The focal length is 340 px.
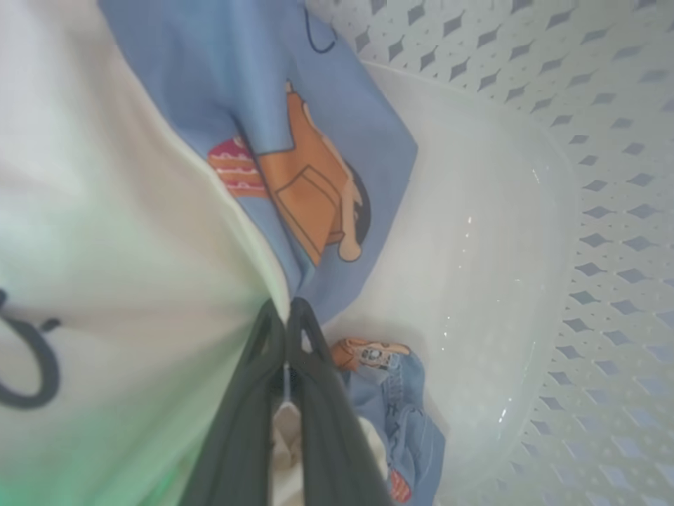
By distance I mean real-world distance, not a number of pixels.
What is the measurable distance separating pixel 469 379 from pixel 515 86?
4.91 inches

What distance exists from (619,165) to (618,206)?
1.5cm

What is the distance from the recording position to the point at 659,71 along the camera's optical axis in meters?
0.111

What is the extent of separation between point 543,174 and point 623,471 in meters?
0.116

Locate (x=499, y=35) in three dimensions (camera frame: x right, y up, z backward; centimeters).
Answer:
(5.5, 7.4, -12.3)

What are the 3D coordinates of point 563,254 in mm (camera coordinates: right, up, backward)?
(95, -1, -153)

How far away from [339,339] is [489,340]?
2.71 inches

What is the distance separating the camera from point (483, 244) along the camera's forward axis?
156mm

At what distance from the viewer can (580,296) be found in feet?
0.485

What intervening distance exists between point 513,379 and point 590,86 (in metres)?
0.122

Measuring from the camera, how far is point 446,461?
0.519 ft

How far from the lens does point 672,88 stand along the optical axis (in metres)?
0.111

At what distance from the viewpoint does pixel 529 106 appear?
14.4 centimetres

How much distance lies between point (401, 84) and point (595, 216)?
0.092 m

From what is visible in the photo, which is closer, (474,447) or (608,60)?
(608,60)

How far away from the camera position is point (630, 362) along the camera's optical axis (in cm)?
13.1

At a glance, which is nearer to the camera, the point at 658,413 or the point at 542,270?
the point at 658,413

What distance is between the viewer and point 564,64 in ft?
0.415

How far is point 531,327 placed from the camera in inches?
6.27

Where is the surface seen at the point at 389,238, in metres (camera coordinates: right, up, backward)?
(0.022, 0.006, -0.149)

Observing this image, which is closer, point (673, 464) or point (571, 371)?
point (673, 464)
